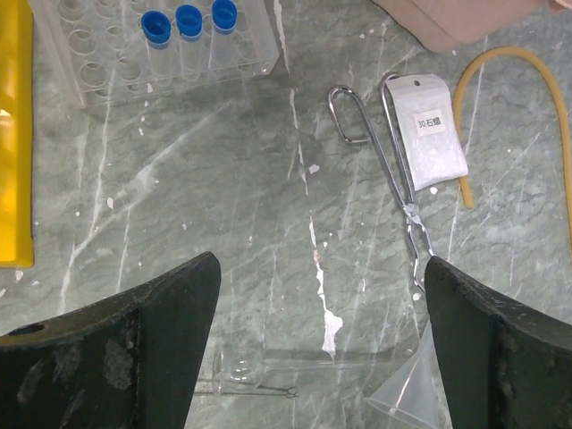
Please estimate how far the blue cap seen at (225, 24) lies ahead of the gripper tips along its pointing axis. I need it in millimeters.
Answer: 127 mm.
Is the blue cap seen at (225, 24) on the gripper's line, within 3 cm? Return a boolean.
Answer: False
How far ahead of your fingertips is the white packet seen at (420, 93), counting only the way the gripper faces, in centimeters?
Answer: 20.9 cm.
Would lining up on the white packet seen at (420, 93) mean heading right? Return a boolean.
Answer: True
